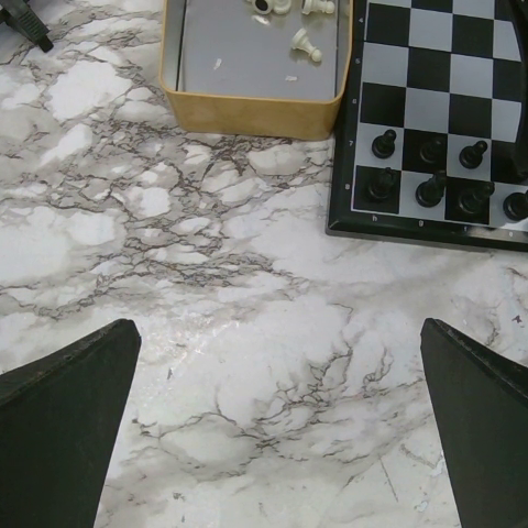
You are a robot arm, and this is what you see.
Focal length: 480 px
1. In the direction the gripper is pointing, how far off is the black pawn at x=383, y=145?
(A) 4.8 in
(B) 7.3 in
(B) 7.3 in
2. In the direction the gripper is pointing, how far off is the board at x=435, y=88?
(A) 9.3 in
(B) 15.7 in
(A) 9.3 in
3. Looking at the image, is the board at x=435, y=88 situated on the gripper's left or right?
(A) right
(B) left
(A) right
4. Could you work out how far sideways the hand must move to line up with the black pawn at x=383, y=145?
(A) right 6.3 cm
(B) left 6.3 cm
(A) right 6.3 cm
